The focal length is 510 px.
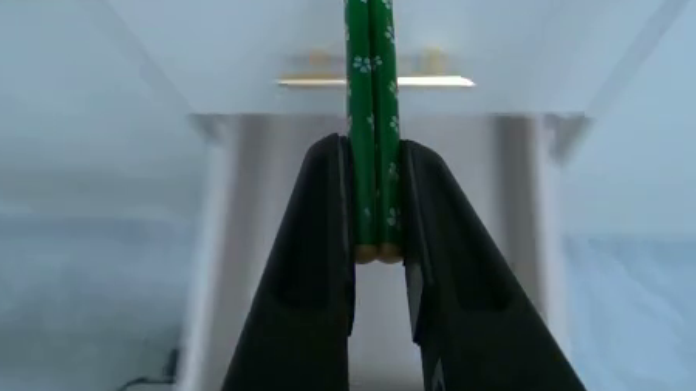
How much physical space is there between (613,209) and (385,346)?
37.9 cm

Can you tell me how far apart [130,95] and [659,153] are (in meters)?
0.539

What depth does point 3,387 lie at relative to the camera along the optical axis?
1.030 metres

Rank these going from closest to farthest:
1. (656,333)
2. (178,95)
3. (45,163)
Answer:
(178,95) < (45,163) < (656,333)

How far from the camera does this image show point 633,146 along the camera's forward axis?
0.523 m

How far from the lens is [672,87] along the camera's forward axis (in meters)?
0.417

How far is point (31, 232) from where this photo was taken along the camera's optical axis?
1.120 meters

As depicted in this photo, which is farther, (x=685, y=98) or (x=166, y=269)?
(x=166, y=269)

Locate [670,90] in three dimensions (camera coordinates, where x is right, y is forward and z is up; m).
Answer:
(0.269, 0.422, 0.088)

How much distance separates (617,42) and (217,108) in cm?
34.4

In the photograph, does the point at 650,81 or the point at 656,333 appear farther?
the point at 656,333

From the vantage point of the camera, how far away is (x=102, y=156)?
2.031ft

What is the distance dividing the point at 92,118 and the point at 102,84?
82mm

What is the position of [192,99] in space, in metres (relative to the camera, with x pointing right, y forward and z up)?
(-0.146, 0.468, 0.090)

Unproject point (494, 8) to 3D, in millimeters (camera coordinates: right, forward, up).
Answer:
(97, 330, 124)

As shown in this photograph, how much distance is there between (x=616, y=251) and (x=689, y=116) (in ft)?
1.903

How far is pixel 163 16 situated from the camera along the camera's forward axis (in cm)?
35.3

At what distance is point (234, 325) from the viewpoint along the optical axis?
0.586m

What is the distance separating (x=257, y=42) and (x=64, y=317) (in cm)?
93.5

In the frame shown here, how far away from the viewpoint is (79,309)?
3.465 ft

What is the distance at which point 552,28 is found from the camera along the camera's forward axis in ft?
1.144

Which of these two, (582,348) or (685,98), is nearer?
(685,98)

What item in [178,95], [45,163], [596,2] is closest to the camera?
[596,2]
